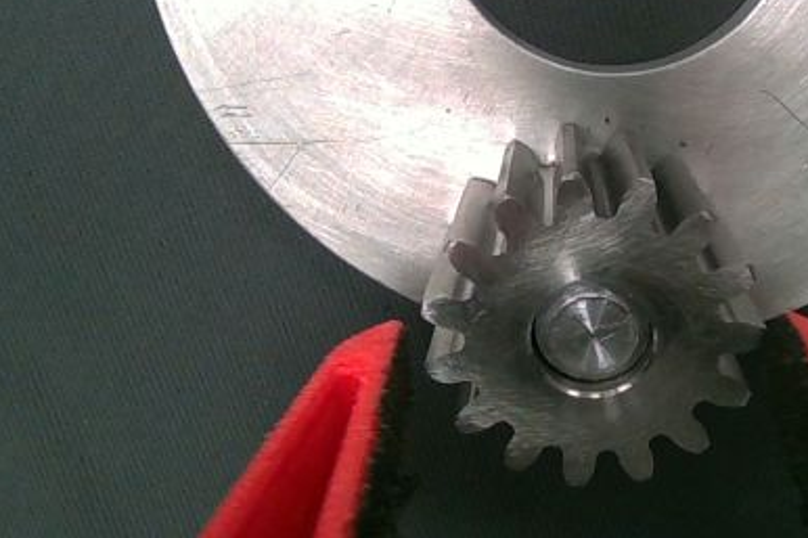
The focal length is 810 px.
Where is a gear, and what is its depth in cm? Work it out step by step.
Position in the image: (591, 317)
Edge pixels: (442, 253), (737, 368)
Apparent span = √((737 - 442)² + (368 - 253)²) = 317 px
True span ≈ 3.8 cm
Distance from the camera = focal length · true span / apparent span = 810 · 3.8 / 317 = 9.7 cm
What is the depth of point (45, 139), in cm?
13.1
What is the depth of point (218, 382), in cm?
14.1
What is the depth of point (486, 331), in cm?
9.3
